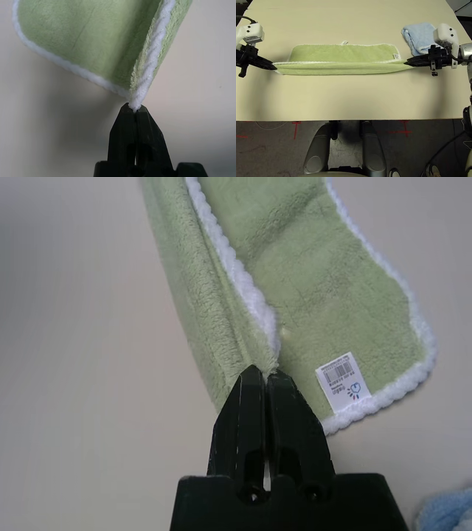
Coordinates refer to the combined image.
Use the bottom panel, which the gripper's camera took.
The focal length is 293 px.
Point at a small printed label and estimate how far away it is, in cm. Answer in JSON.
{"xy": [343, 381], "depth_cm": 17.3}
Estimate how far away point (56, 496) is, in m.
0.166
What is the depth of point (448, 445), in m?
0.170
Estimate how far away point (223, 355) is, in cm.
14.1
